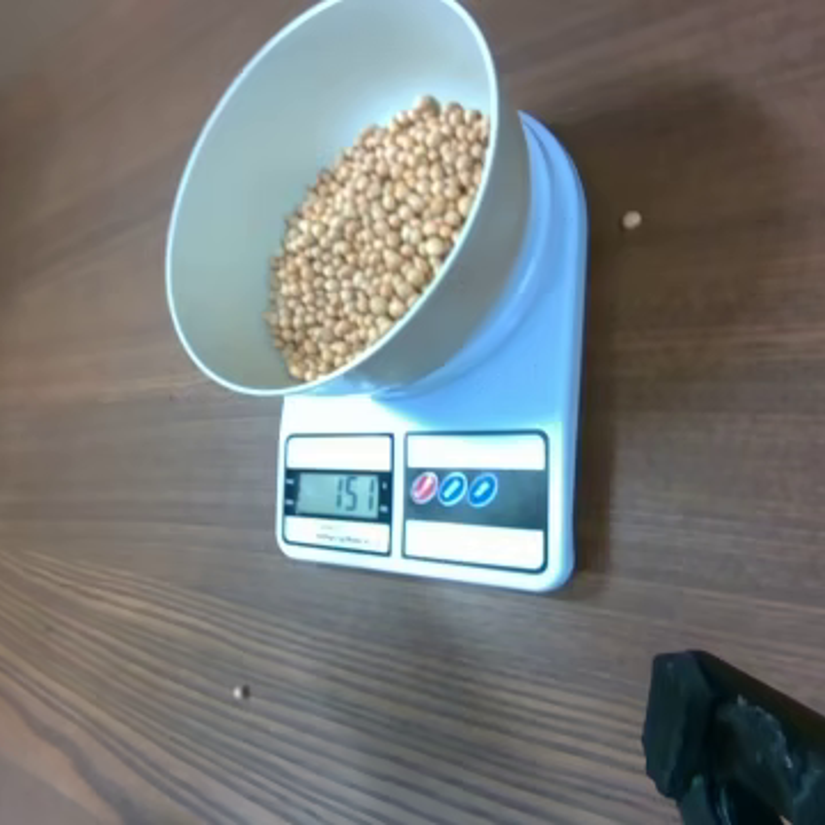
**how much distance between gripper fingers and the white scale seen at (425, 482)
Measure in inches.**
About 9.2 in

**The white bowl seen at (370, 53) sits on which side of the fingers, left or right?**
Right

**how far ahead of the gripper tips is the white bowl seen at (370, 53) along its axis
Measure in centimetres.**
About 28.9 cm

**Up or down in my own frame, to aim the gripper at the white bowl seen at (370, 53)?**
Up

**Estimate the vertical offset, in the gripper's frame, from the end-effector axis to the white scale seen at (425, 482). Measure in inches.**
Down by 3.6 in

